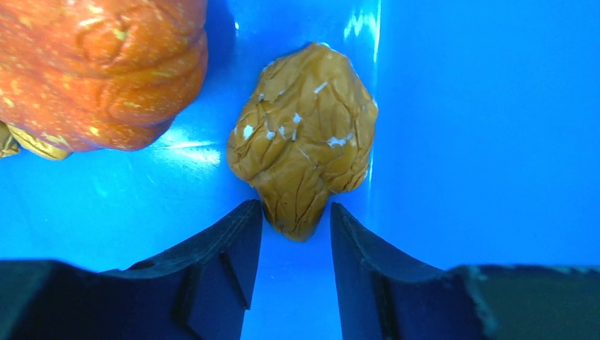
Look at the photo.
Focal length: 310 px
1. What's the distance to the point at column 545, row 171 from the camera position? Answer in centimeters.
Roughly 16.9 centimeters.
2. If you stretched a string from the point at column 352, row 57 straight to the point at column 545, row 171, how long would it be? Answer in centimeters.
Roughly 12.8 centimeters in a straight line.
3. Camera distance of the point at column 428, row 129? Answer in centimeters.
15.2 centimeters.
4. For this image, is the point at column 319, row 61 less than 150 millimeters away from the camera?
Yep.
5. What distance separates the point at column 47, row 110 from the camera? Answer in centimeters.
About 8.6 centimeters from the camera.
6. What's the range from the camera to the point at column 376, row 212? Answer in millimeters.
About 167 millimeters from the camera.
